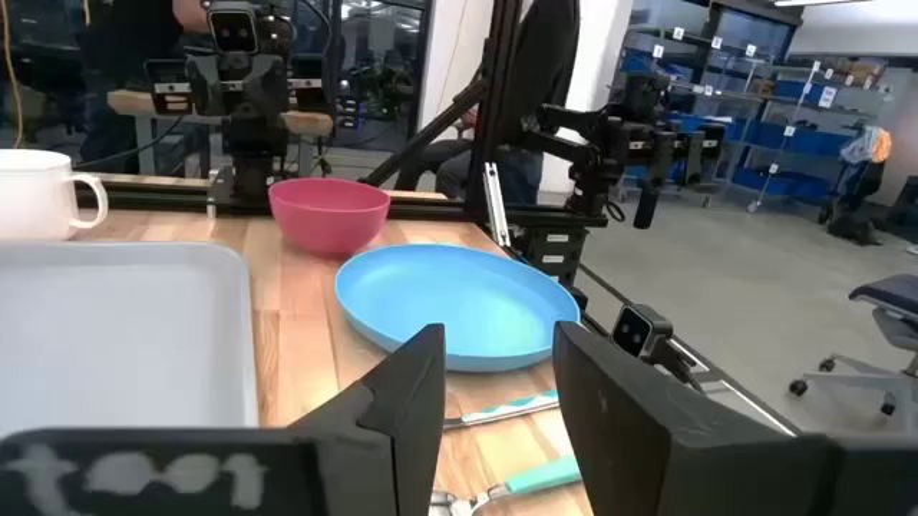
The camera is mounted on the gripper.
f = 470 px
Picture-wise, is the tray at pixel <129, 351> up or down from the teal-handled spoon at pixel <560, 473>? Up.
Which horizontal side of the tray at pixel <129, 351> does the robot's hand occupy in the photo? Right.
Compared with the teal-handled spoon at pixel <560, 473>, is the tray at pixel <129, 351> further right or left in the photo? Left.
